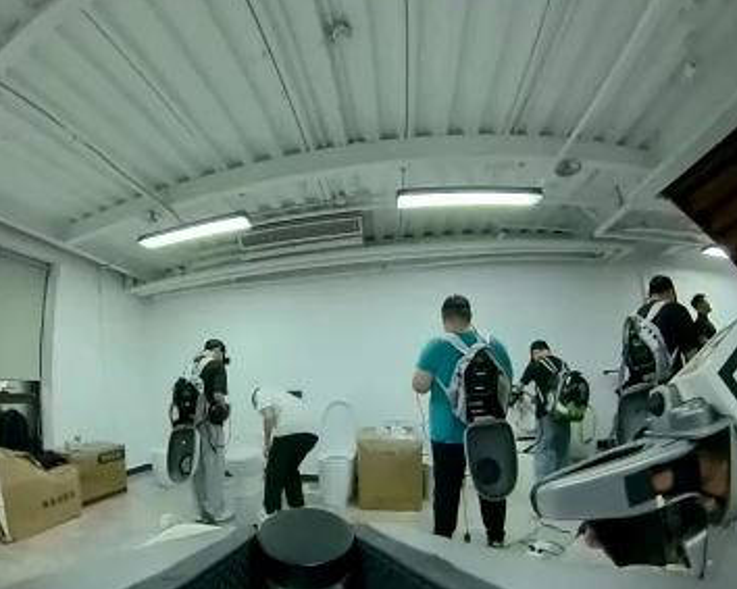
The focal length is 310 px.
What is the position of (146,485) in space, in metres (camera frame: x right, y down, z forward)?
(-2.312, 1.951, 2.363)

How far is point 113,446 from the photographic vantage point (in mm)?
2171

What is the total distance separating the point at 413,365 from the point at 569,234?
242.0 cm

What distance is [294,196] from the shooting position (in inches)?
113.39

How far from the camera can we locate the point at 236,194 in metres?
2.694

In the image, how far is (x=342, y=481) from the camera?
233.4 cm

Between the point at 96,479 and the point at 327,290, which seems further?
the point at 327,290

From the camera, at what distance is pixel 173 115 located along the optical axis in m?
1.754

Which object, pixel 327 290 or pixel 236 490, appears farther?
pixel 327 290

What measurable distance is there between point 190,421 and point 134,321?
2.337 metres

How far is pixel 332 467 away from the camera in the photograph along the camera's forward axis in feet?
7.764

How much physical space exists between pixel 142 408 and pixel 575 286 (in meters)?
5.587

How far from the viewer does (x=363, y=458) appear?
2.362 metres

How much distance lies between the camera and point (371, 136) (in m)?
2.311

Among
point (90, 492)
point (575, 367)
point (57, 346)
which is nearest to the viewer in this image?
point (90, 492)

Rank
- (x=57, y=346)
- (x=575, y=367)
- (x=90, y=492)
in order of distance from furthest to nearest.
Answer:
(x=575, y=367) > (x=57, y=346) > (x=90, y=492)

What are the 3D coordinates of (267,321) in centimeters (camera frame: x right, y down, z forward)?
(-117.8, 29.3, 358.8)

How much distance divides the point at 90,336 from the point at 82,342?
14.7 cm

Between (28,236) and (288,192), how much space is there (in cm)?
259.2

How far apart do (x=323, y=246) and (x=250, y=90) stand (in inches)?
65.64

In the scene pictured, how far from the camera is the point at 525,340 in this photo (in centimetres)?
345.5

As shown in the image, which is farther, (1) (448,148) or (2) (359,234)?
(2) (359,234)

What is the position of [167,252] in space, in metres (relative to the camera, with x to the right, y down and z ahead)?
(-2.333, -0.604, 3.339)
